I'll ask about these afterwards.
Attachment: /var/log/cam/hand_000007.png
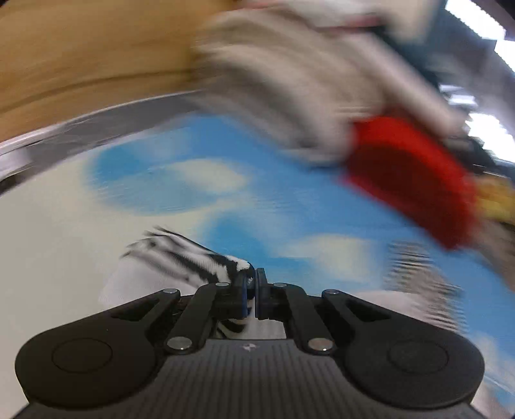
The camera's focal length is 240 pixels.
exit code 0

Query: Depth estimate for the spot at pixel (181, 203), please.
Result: 41.0 cm
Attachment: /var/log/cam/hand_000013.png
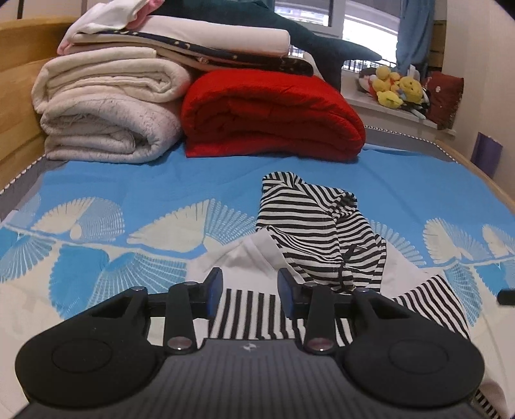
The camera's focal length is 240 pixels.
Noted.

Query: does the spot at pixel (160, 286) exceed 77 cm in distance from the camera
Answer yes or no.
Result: no
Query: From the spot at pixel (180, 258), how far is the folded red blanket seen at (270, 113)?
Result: 45.7 cm
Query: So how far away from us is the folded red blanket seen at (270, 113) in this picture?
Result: 61.6 cm
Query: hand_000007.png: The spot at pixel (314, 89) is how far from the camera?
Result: 62.9 cm
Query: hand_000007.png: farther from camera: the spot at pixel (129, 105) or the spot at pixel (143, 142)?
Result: the spot at pixel (129, 105)
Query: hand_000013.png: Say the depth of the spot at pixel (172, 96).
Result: 62.1 cm
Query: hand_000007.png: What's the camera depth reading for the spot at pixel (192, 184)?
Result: 46.1 cm
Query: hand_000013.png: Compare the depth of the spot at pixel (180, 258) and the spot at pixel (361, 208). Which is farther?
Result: the spot at pixel (361, 208)
